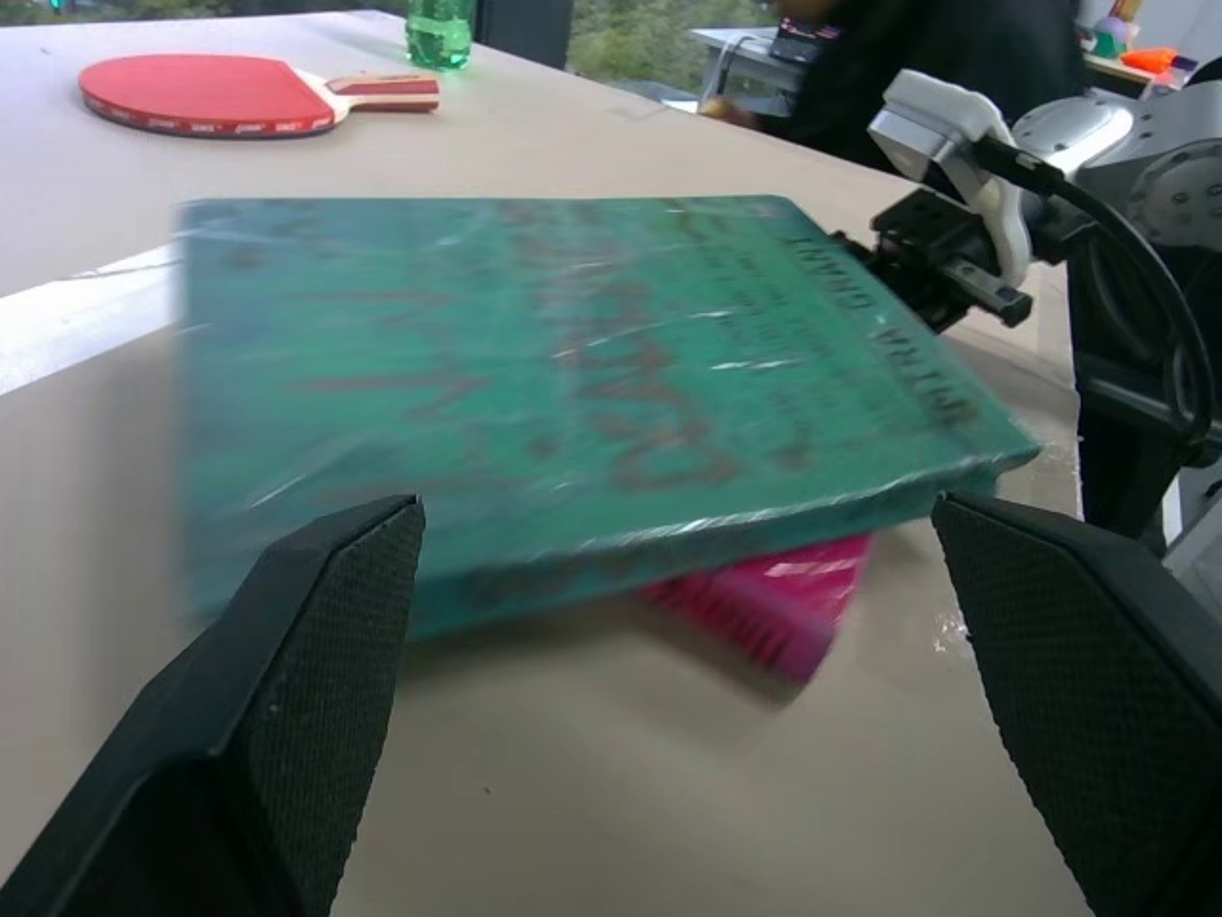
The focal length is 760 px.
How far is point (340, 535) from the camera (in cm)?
8.0
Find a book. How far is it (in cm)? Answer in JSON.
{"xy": [573, 384], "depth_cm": 21.6}
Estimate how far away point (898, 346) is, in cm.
26.2
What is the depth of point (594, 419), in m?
0.206
